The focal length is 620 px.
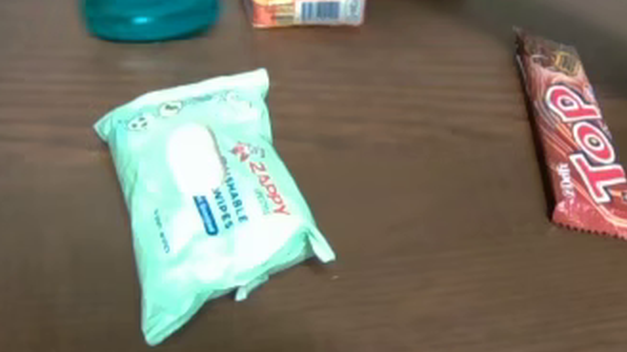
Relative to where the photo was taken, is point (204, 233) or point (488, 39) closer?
point (204, 233)

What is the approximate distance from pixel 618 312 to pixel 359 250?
0.427 feet

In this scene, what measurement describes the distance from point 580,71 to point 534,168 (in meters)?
0.089

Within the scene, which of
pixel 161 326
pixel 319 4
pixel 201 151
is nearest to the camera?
pixel 161 326

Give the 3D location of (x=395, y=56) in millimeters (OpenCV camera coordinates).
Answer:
(55, -80, 412)

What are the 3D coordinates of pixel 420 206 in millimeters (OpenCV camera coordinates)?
(56, 16, 317)

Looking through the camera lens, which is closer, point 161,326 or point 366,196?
point 161,326

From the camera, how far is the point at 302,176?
323 millimetres

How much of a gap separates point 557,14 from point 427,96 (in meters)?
0.183

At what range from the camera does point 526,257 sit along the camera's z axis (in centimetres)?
30.1

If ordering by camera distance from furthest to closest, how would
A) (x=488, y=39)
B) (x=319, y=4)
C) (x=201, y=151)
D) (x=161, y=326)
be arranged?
(x=488, y=39) → (x=319, y=4) → (x=201, y=151) → (x=161, y=326)

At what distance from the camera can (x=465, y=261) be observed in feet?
0.966

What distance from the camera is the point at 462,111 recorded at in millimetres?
379

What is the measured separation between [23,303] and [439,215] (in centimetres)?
18.9

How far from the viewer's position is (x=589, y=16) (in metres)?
0.498

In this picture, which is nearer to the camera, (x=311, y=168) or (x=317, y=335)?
(x=317, y=335)

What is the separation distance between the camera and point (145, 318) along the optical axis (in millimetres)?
242

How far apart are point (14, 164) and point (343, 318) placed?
0.557 feet

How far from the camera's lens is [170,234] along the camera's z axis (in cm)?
25.1

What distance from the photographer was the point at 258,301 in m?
0.267

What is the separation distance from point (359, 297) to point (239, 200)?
0.225 feet

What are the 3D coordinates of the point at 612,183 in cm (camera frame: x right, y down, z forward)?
(16.6, 0.4, 32.6)

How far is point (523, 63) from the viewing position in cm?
40.5
